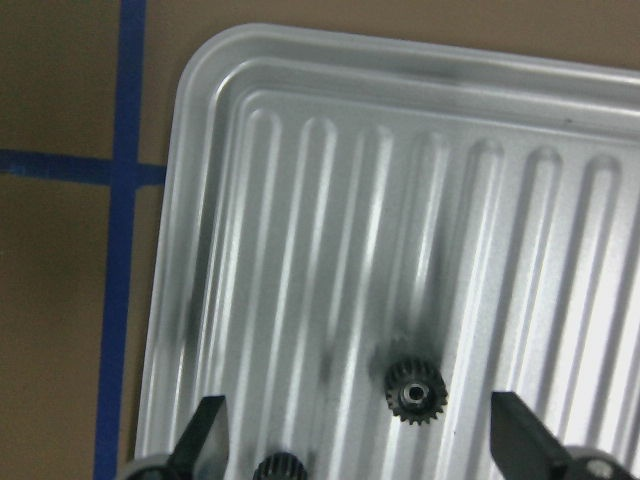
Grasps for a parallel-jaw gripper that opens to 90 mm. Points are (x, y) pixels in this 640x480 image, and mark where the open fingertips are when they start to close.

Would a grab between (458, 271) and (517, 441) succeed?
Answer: No

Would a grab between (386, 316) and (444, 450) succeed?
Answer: Yes

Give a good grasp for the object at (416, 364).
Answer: [[358, 400], [471, 369]]

